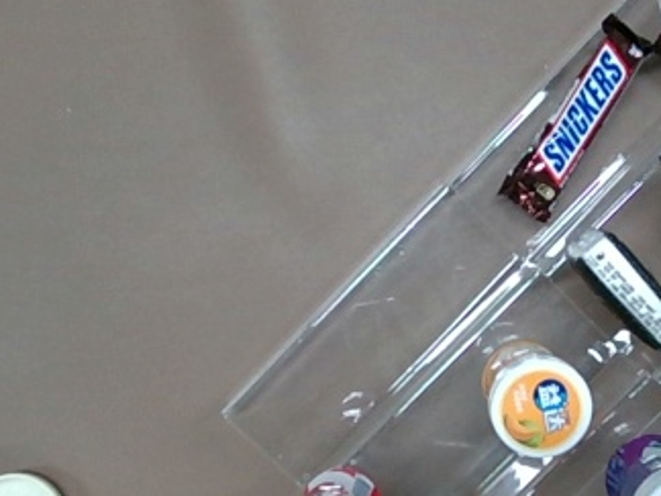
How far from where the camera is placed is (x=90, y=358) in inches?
23.91

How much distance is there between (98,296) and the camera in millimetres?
606

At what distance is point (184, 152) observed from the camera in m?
0.60

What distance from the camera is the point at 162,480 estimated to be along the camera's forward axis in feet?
1.98

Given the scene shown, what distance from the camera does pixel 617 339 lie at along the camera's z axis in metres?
0.54

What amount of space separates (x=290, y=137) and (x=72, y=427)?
0.26 meters

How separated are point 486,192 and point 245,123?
0.17 m

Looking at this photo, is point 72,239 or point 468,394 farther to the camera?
point 72,239

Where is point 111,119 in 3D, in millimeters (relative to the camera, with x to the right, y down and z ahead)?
(-148, -87, 605)

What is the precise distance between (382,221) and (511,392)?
0.23m

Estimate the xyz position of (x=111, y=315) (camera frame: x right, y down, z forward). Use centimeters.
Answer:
(-15.3, 4.9, 60.5)

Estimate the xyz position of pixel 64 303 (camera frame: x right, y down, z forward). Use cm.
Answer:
(-18.5, 4.1, 60.9)

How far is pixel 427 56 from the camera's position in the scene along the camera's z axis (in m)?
0.58

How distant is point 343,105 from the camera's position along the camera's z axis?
584 mm

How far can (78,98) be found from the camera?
60.8 cm

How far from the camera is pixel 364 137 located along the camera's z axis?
0.58 m

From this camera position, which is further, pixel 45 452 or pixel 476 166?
pixel 45 452

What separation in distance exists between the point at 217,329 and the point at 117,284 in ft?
0.25

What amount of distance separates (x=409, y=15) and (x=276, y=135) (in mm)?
124

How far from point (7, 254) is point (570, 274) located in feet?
1.29
